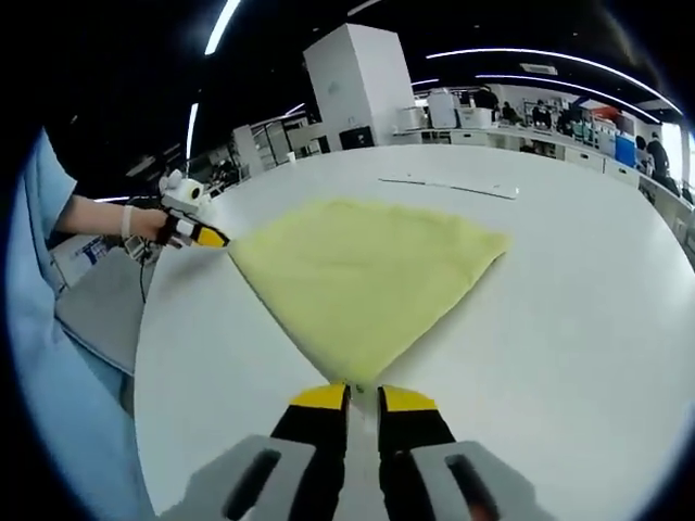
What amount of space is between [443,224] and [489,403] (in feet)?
0.661

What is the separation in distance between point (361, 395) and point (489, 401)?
73 millimetres

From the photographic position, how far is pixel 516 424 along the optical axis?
81mm

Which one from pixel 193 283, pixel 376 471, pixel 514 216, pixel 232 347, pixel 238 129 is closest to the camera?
pixel 376 471

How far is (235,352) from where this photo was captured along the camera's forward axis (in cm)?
16.5

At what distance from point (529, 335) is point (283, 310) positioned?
0.195 metres

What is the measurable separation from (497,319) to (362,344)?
9.7cm

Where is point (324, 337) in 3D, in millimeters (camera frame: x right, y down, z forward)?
(-26, 43, 159)

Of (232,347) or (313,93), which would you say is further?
(313,93)

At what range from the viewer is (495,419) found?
3.46 inches

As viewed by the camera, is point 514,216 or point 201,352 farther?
point 514,216

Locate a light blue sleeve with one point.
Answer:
[49, 358]

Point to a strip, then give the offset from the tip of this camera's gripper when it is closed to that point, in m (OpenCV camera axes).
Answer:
[451,187], offset (0.151, -0.215, 0.235)

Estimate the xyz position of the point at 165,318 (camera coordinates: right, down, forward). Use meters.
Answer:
(-0.270, 0.058, 0.229)

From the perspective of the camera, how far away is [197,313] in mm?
222

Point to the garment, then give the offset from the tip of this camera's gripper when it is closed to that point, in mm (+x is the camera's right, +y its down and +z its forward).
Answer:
(364, 277), offset (-7, -55, 68)

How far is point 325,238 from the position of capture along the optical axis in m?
0.285

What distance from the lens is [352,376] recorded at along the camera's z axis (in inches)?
5.01

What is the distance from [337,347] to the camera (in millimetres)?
149

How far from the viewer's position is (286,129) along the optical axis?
5.025 metres
